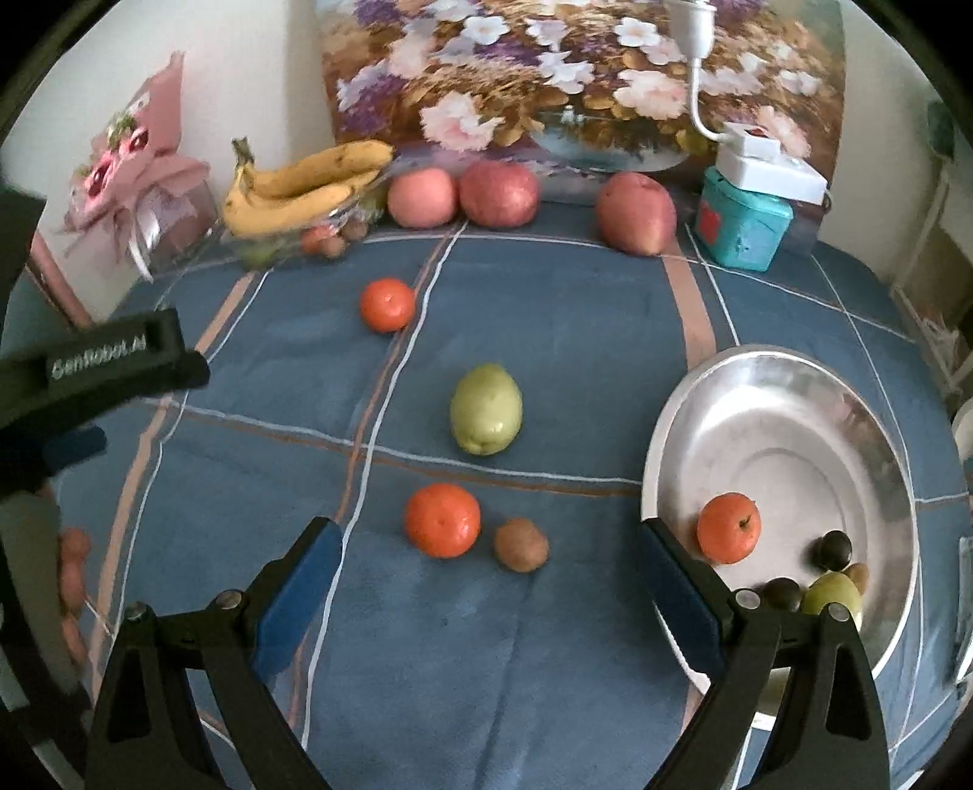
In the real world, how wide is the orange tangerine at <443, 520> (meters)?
0.035 m
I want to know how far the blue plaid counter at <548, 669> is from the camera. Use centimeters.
14.2 cm
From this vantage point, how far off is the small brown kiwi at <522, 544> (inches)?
6.2 in
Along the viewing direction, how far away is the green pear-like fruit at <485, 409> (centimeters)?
18.3 cm
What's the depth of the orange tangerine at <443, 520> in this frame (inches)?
6.3 in
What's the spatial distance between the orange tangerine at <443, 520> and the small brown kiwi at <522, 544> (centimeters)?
3.7 cm
